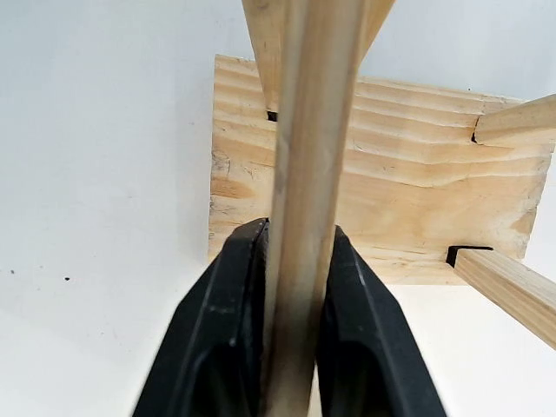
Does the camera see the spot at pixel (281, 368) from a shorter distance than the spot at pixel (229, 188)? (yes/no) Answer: yes
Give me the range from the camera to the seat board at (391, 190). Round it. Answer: 17 centimetres
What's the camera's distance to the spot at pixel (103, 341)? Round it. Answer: 20 centimetres
